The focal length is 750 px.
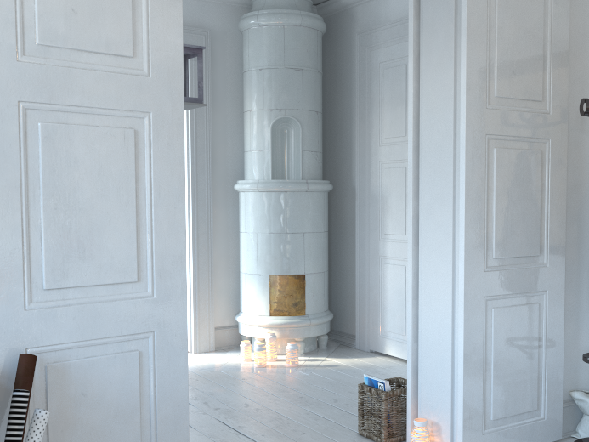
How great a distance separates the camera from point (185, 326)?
2597 millimetres

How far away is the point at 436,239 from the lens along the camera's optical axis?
3401 mm

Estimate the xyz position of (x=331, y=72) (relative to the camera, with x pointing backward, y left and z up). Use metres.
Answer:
(-6.36, -0.31, 1.24)

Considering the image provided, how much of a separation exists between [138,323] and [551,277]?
2013mm

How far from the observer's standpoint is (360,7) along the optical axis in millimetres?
5973

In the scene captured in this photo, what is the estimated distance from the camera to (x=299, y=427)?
3942 millimetres

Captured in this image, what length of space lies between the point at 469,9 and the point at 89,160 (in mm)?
1757

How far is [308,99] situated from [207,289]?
167 centimetres

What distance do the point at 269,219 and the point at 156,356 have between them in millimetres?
3207

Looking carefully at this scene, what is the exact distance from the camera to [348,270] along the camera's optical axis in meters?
6.18

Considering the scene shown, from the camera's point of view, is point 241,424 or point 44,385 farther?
point 241,424

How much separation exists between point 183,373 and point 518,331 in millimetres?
1632

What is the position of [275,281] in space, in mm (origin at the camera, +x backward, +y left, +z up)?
(-5699, 140, -460)

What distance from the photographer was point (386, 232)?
5648mm

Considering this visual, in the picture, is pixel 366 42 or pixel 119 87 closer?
pixel 119 87

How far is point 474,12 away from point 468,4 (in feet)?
0.15

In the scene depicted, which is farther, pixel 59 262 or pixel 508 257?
pixel 508 257

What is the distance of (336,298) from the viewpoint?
6343 millimetres

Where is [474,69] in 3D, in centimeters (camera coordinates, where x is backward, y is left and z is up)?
(-323, -78, 65)

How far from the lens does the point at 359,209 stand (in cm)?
593

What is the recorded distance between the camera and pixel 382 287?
5.72 m

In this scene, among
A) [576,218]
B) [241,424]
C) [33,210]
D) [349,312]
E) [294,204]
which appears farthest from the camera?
[349,312]

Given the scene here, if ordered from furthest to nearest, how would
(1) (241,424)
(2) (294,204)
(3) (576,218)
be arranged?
(2) (294,204)
(1) (241,424)
(3) (576,218)
